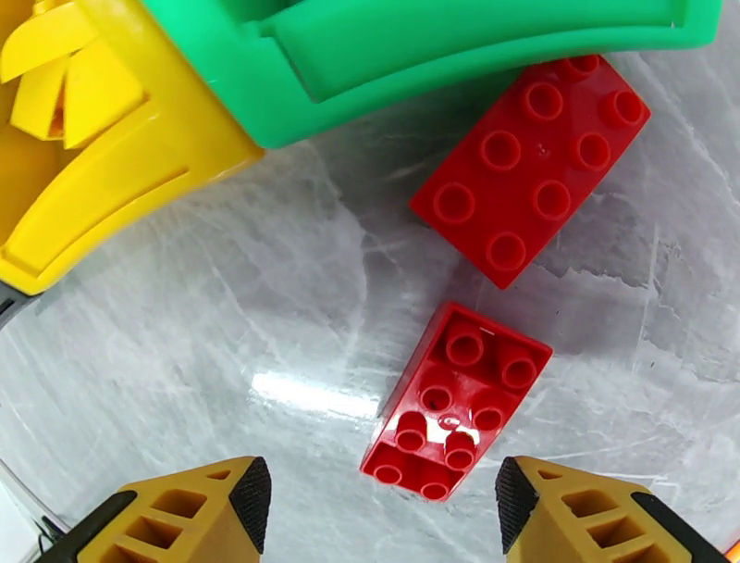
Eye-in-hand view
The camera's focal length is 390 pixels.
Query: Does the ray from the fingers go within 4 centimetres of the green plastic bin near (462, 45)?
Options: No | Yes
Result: No
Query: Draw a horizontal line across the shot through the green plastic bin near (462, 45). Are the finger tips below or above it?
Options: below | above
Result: below
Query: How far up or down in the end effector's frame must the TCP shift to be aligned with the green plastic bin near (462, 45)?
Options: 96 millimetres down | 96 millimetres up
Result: 96 millimetres up
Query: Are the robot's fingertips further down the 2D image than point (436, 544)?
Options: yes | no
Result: no
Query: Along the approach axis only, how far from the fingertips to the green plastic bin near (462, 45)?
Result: 20 millimetres
